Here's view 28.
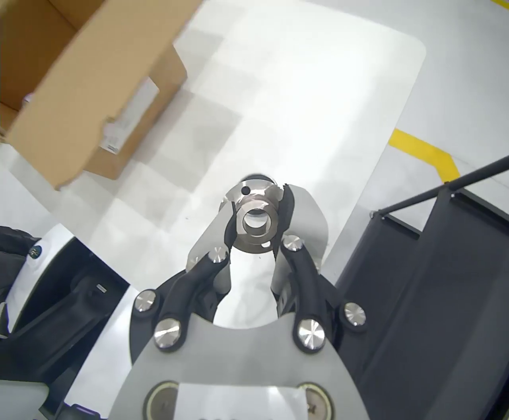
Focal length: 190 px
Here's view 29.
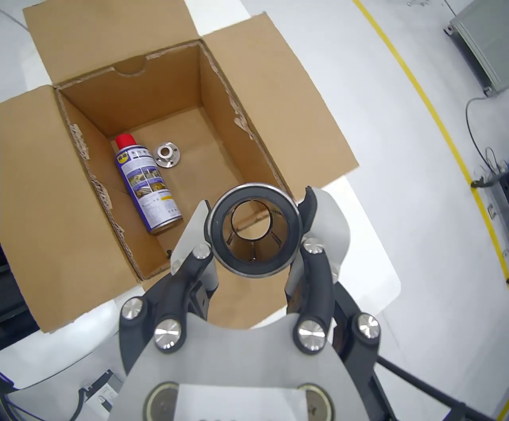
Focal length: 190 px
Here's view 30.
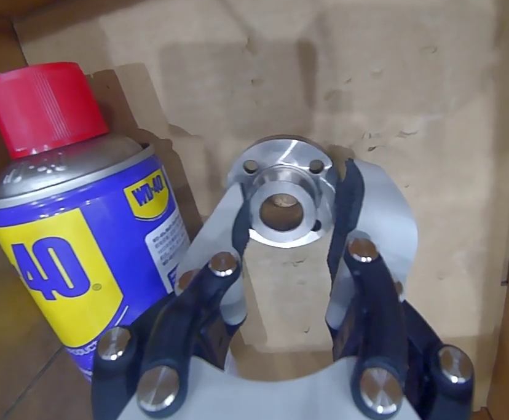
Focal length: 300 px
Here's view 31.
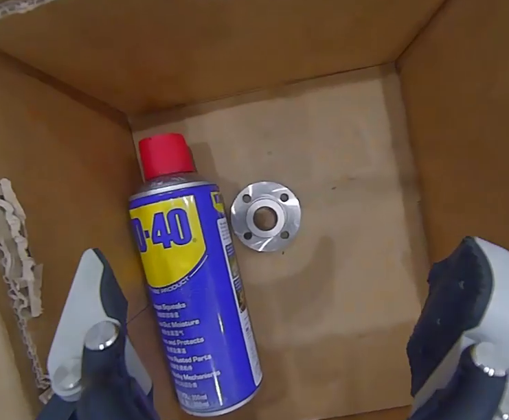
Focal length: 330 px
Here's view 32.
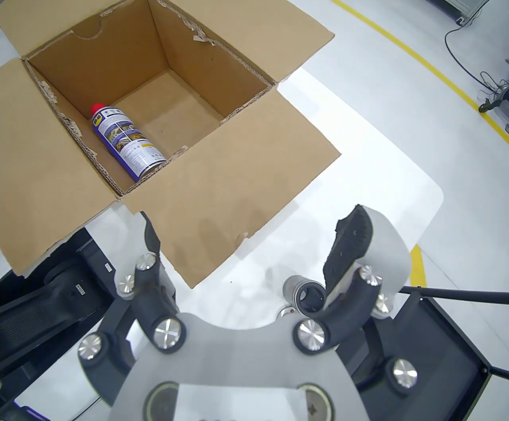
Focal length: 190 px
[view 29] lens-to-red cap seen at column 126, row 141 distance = 35 cm
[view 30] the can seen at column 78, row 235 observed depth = 10 cm
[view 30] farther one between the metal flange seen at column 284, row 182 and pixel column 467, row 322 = pixel column 467, row 322
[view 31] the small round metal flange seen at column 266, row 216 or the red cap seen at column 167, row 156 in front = the red cap
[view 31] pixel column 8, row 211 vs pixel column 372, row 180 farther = pixel column 372, row 180
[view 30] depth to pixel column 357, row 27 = 10 cm
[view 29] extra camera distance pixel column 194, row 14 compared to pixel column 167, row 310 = 41 cm
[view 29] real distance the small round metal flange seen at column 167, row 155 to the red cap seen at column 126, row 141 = 8 cm
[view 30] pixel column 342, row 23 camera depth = 11 cm
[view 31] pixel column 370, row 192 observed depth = 26 cm
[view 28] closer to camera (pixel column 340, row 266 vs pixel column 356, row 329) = pixel column 356, row 329
